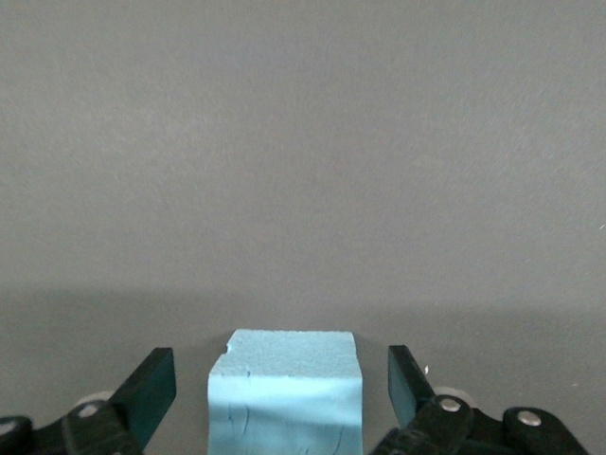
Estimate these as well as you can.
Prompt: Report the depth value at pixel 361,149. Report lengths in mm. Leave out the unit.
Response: 181

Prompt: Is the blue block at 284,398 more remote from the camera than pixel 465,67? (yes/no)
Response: No.

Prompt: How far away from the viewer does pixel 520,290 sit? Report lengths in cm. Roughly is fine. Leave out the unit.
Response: 18

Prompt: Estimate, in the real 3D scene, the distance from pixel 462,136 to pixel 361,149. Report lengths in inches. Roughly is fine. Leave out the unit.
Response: 2

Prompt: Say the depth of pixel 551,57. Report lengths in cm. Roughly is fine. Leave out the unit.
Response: 18

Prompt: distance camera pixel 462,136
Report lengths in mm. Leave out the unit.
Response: 179

